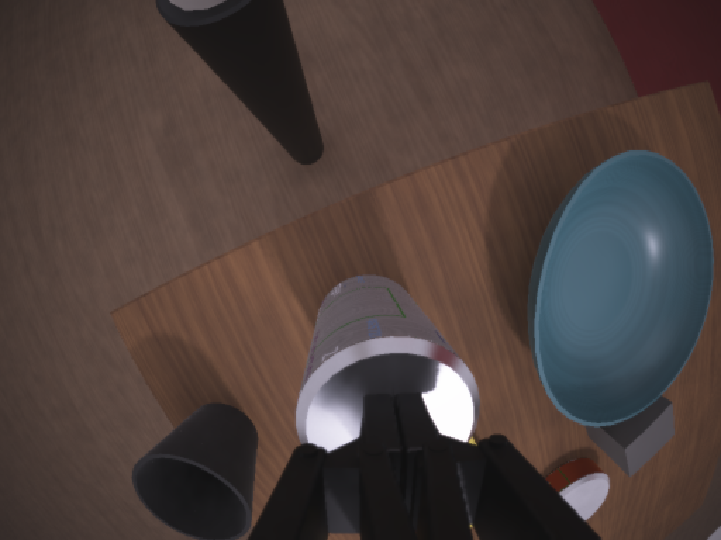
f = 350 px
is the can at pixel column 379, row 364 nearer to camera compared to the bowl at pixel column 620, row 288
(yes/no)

yes

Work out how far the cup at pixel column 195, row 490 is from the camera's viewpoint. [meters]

0.198 m

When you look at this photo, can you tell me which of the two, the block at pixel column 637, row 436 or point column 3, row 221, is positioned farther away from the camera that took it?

point column 3, row 221

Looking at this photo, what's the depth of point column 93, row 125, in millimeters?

809 mm

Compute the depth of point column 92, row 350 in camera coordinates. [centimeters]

92.3 cm

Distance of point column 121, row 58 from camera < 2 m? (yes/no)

yes

